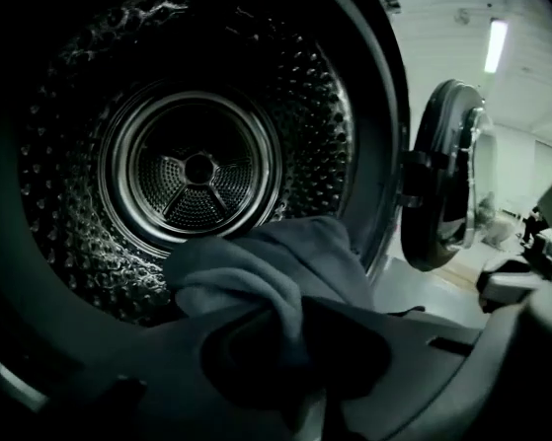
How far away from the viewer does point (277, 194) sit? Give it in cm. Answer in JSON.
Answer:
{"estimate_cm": 59.1}
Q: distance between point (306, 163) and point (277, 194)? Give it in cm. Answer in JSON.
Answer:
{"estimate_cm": 17.8}
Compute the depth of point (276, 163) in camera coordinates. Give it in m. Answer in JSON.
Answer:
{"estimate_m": 0.550}
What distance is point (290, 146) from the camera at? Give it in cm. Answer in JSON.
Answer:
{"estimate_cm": 49.5}
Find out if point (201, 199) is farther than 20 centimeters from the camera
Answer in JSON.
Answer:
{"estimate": true}
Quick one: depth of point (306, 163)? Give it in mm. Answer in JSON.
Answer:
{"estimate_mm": 463}
